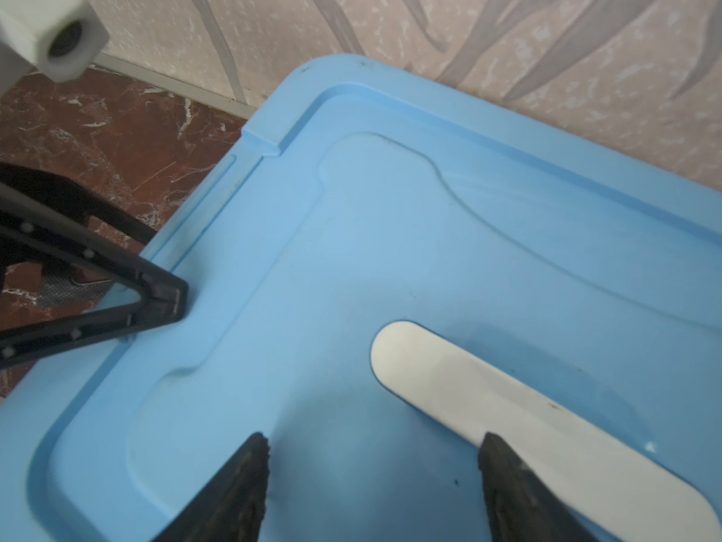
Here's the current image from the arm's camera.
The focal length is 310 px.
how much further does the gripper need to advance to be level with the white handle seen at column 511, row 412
approximately 9 mm
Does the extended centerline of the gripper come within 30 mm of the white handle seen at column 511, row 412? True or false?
false
